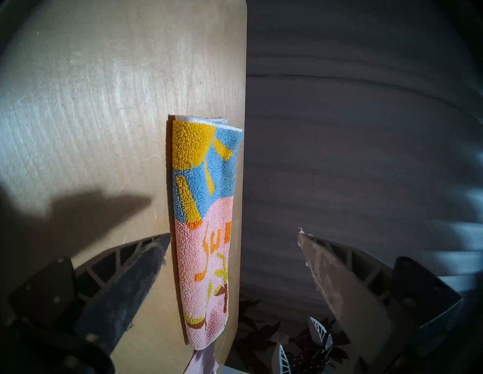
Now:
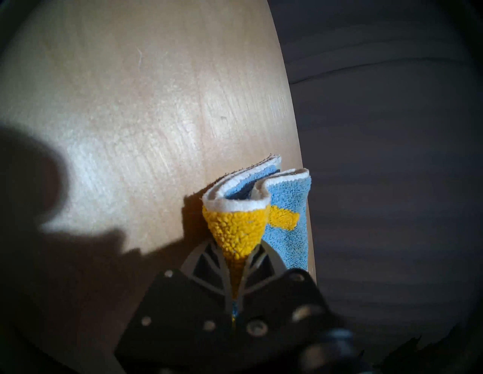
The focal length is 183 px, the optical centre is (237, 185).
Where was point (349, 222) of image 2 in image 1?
[276, 204]
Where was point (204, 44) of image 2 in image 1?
[200, 37]
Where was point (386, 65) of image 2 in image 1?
[332, 80]
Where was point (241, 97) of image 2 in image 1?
[213, 74]
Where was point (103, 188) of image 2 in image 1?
[148, 94]
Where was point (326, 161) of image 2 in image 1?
[267, 149]
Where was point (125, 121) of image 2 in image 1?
[161, 68]
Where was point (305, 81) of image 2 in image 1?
[264, 77]
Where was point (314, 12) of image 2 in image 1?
[287, 21]
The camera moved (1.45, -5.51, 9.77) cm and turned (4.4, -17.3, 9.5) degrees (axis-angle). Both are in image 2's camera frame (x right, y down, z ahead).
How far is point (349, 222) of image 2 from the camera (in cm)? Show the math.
Match in image 1: (276, 204)
Lens distortion: too large to triangulate
Depth by eye ≈ 83.8 cm
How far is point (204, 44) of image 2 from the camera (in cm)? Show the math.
Match in image 1: (200, 37)
Lens distortion: too large to triangulate
Depth by eye ≈ 11.5 cm
